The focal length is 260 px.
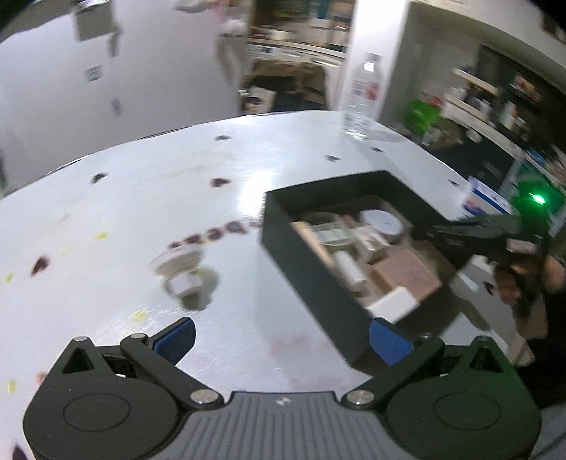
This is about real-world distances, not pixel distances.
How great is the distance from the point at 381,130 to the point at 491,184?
109.4 cm

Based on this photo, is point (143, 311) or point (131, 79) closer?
point (143, 311)

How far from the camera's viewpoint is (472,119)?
114.4 cm

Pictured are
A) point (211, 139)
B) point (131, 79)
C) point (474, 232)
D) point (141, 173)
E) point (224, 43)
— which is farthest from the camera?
point (224, 43)

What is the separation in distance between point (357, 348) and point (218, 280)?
5.88 inches

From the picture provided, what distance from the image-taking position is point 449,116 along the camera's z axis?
127.2 cm

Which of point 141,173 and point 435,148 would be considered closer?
point 141,173

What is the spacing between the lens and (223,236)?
0.995 ft

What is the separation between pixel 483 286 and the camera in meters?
0.309

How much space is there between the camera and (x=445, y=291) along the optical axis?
294 mm

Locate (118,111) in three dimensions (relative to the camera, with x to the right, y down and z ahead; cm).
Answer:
(-65.4, -58.4, 78.4)

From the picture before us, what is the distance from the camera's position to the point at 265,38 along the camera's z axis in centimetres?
211.2

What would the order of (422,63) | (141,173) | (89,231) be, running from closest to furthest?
(89,231) < (141,173) < (422,63)

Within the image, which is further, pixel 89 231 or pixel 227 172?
pixel 227 172

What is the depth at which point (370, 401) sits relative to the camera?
0.058 metres

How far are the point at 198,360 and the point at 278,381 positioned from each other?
0.069 meters

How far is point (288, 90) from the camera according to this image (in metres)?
1.079

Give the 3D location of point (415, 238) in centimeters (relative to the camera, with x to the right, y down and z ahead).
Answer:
(18.1, -2.7, 32.5)

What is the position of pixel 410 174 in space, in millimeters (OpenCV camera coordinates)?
(276, -181, 500)

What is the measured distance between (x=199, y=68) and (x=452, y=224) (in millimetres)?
1109

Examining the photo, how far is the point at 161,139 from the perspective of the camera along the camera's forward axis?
46.6 cm

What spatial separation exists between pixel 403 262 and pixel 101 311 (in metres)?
0.333

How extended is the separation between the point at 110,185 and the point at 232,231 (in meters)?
0.234
